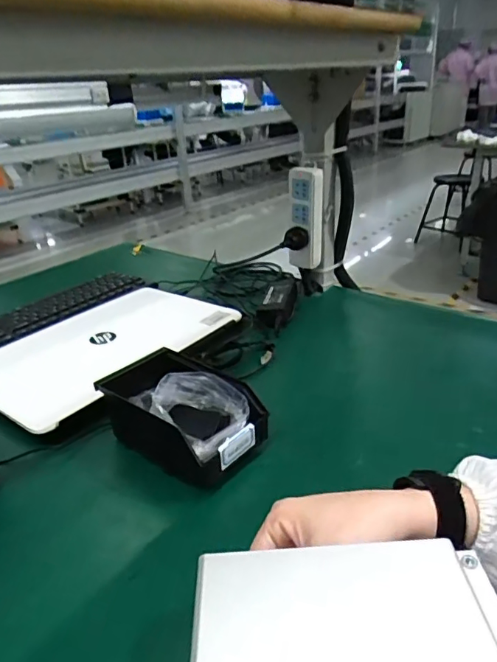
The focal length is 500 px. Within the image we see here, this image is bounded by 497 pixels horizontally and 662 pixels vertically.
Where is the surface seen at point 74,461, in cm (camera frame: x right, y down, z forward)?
(-19.2, 14.4, 55.5)

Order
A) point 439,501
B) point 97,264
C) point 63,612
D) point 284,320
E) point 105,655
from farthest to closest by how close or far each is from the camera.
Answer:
1. point 97,264
2. point 284,320
3. point 63,612
4. point 105,655
5. point 439,501

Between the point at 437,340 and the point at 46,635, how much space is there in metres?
0.622

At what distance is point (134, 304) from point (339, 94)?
46.7 centimetres

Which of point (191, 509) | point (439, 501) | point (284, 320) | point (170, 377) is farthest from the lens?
point (284, 320)

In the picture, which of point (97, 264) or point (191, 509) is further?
point (97, 264)

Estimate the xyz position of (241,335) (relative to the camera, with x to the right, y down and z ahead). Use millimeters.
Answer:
(-11, 7, 772)

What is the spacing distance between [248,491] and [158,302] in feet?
1.412

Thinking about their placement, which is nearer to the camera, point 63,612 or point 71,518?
point 63,612

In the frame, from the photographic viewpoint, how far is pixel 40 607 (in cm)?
41.3

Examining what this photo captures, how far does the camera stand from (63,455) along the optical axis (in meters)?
0.565

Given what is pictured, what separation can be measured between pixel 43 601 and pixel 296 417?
32.0 centimetres

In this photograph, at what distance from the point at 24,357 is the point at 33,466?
0.720 feet

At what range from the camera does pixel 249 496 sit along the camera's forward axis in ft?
1.674

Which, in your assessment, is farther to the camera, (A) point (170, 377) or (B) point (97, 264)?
(B) point (97, 264)

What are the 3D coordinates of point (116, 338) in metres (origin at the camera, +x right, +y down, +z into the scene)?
(-0.202, 0.012, 0.770)

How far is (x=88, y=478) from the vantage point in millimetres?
535

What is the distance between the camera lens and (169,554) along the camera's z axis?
17.80 inches

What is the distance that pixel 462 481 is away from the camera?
34.3 centimetres

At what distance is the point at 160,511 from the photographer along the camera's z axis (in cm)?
49.4

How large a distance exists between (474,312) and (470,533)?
252.4 centimetres

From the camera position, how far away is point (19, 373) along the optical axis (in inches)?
27.14

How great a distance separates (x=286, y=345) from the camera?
29.90 inches
